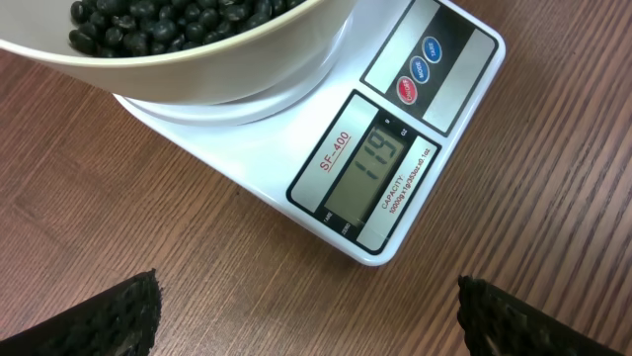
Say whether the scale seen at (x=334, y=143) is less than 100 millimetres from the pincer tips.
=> yep
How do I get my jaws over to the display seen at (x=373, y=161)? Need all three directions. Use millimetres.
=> right 30 millimetres, up 8 millimetres and forward 81 millimetres
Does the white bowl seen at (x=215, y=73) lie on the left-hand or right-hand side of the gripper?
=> left
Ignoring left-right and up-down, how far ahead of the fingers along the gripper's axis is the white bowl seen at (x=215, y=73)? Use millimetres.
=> 29 millimetres
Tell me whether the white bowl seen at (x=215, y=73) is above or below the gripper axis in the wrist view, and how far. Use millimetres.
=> up 58 millimetres
